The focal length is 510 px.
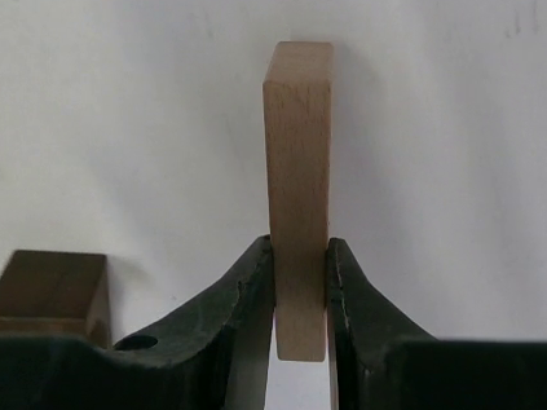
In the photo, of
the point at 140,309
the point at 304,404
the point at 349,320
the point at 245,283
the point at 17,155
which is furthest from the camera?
the point at 304,404

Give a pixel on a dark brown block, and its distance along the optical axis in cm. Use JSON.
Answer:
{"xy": [44, 294], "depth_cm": 16.2}

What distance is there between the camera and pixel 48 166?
15.4 centimetres

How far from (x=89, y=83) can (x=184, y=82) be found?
25mm

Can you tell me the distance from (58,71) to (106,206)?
0.04 m

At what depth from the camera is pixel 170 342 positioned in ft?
0.25

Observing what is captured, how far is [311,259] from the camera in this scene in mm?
136

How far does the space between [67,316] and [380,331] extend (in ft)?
0.36

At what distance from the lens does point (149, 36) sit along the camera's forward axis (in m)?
0.13

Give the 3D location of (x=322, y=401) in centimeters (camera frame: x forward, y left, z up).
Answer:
(23.2, -2.3, -8.9)

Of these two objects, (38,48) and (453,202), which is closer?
(38,48)

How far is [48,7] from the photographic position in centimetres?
12.7

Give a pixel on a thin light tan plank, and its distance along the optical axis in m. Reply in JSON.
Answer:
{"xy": [299, 175], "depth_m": 0.121}

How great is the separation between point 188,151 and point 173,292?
0.06 meters

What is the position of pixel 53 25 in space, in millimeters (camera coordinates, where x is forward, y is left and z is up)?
(130, 55, 45)

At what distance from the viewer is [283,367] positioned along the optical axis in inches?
8.54

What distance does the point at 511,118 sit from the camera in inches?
5.95

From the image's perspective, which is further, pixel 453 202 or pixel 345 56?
pixel 453 202

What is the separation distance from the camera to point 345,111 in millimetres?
148
